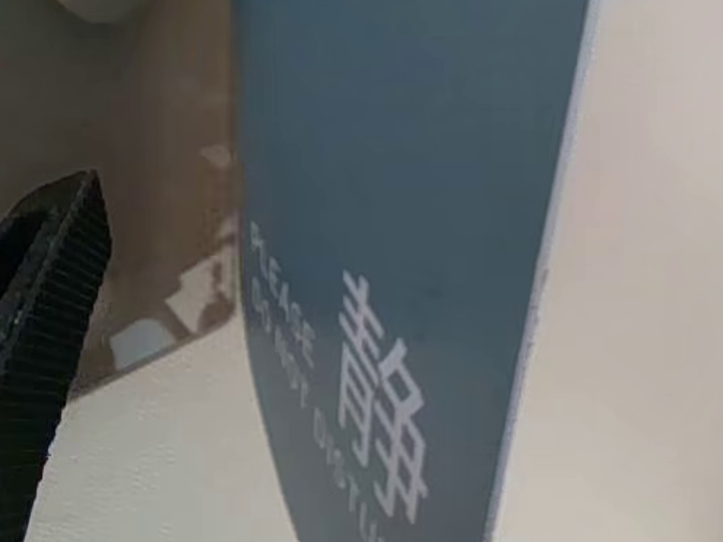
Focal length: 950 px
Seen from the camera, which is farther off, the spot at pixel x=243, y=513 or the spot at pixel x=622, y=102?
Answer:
The spot at pixel x=622, y=102.
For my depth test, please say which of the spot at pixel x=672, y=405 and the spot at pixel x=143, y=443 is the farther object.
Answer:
The spot at pixel x=672, y=405.
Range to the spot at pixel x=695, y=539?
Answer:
Roughly 85.0 cm.
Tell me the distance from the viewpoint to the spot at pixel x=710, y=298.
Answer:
Roughly 53.4 cm.
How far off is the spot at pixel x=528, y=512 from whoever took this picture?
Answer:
Roughly 48.5 cm.
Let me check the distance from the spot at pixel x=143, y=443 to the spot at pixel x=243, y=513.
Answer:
Roughly 5.9 cm.
